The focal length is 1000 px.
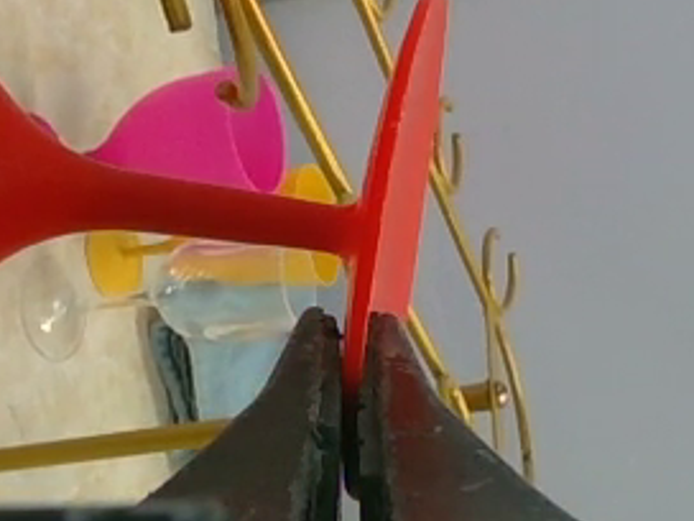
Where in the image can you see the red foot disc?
(396, 167)

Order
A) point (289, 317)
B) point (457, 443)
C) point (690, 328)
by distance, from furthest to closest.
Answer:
point (690, 328), point (289, 317), point (457, 443)

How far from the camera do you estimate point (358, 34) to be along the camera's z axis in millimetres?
989

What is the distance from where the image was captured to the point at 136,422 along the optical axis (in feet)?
2.460

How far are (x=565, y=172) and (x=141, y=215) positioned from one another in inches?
32.24

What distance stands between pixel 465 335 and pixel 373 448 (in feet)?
2.847

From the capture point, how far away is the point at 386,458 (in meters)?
0.092

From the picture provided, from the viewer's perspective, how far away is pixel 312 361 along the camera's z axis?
0.399ft

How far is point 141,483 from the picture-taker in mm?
748

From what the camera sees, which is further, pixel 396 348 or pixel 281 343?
pixel 281 343

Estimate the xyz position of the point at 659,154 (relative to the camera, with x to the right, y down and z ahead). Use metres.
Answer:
(0.283, -0.096, 0.898)

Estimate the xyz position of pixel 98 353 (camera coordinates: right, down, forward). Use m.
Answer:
(-0.177, 0.066, 0.715)

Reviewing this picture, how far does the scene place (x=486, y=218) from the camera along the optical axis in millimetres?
949

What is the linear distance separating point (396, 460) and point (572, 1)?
891 mm

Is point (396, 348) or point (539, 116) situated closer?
point (396, 348)

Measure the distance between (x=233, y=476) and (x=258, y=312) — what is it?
54.2 centimetres

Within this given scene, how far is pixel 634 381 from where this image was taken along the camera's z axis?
2.989ft

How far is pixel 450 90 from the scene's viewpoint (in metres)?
0.957
